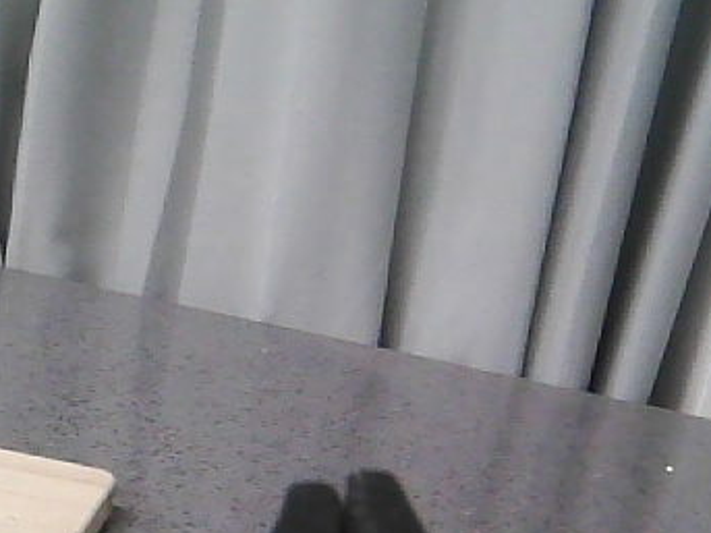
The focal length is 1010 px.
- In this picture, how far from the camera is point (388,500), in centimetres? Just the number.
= 10.7
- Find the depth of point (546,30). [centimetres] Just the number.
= 70.8
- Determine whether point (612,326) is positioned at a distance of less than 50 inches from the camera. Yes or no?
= Yes
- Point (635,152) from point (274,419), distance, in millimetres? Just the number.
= 332
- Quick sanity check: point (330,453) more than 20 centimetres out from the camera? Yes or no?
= Yes
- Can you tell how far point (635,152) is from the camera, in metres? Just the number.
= 0.731
